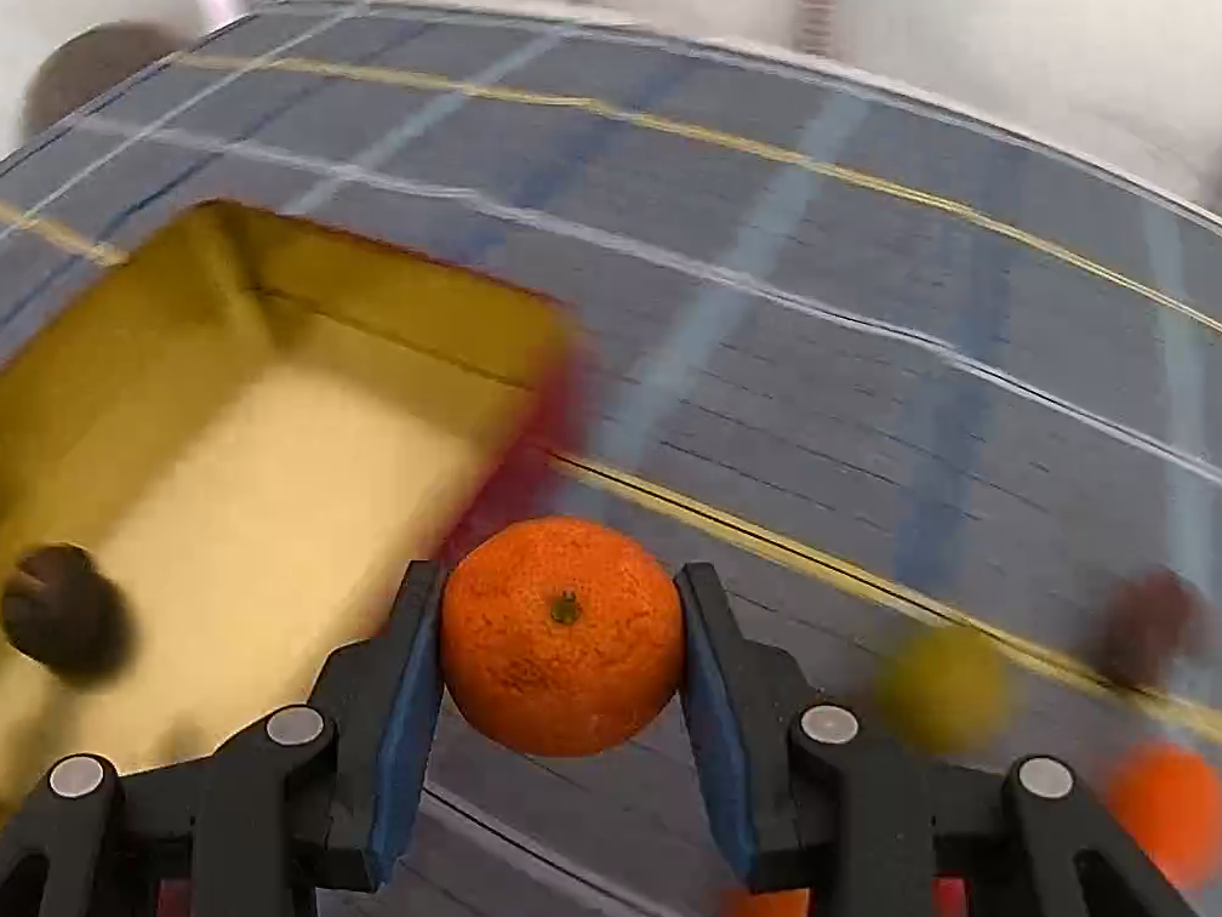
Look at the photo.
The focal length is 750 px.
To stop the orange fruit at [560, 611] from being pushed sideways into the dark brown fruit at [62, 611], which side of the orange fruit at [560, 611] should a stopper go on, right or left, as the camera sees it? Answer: Left
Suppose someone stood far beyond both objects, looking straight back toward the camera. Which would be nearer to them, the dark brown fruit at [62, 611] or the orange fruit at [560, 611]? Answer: The dark brown fruit
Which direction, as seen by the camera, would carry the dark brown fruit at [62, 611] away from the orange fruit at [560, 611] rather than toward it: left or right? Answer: Left
